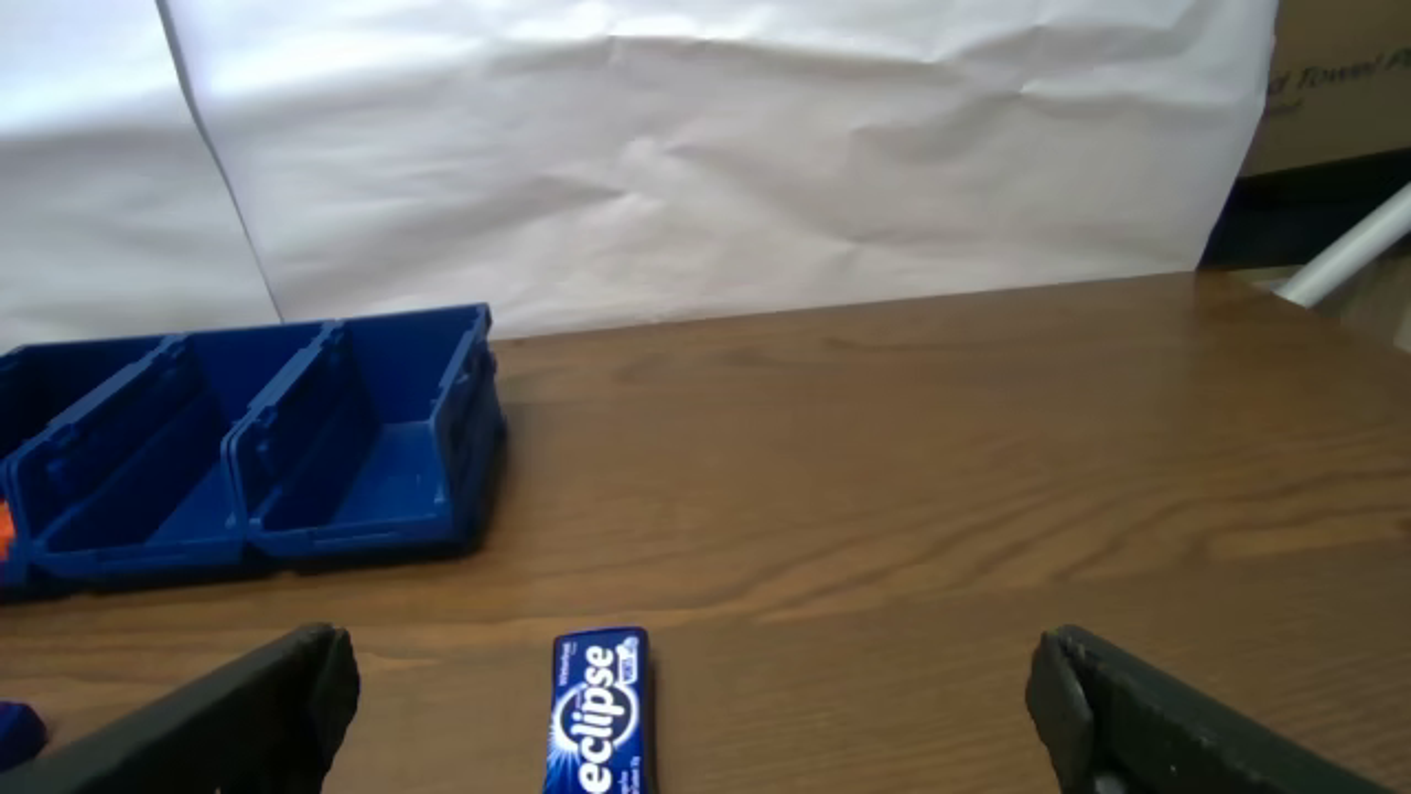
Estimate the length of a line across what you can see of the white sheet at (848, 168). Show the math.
True size ≈ 81.2 cm
Opposite edges: (230, 168), (1237, 168)
Apparent size = 1237 − 230 = 1007 px
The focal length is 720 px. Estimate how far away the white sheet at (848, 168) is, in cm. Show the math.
Distance from the camera = focal length × true size / apparent size = 720 × 81.2 / 1007 = 58.1 cm
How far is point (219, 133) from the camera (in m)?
0.519
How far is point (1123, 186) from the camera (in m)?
0.611
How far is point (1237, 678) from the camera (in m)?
0.286
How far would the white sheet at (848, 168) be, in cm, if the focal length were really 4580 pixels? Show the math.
Distance from the camera = focal length × true size / apparent size = 4580 × 81.2 / 1007 = 369.3 cm
